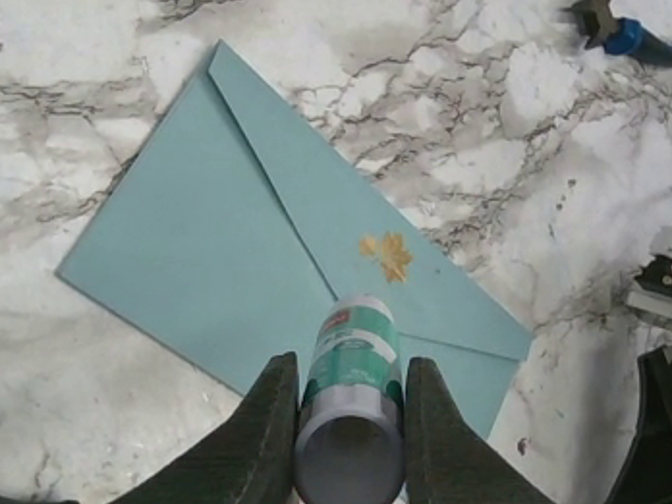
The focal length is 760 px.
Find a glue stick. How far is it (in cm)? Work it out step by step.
Position in the image: (350, 435)
Edges: (302, 409), (400, 409)
Span in the image = 400 - 302 = 98 px
Physical span ≈ 1.5 cm
Distance = focal length × physical span / span in the image = 760 × 1.5 / 98 = 11.6 cm
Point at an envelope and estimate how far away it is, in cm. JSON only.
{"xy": [238, 226], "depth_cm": 29.5}
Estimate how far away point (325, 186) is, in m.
0.324
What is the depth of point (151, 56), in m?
0.277
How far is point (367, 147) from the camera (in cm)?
34.4
